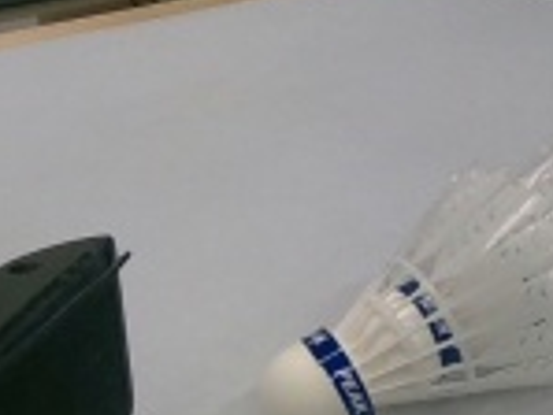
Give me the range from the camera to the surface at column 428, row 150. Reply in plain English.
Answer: Seen from the camera, the surface at column 428, row 150 lies at a depth of 35.7 centimetres.
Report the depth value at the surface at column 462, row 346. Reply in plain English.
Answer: From where the picture was taken, the surface at column 462, row 346 is about 20.0 centimetres away.
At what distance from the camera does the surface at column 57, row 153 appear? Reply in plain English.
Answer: The estimated depth of the surface at column 57, row 153 from the camera is 36.3 centimetres.
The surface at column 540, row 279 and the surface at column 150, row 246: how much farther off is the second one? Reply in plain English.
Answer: Taking the surface at column 540, row 279 as the reference, the surface at column 150, row 246 is farther away by 9.3 centimetres.
